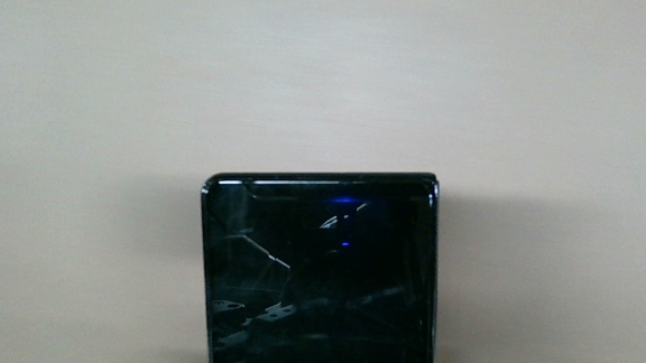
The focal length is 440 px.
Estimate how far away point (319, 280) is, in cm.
12.5
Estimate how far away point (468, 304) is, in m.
0.186
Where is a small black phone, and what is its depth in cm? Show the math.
Position in the image: (319, 260)
Edge pixels: (209, 333), (433, 333)
Apparent span = 433 − 209 = 224 px
Physical span ≈ 6.6 cm
Depth = focal length × physical span / apparent span = 440 × 6.6 / 224 = 13.0 cm
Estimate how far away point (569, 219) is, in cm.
17.9
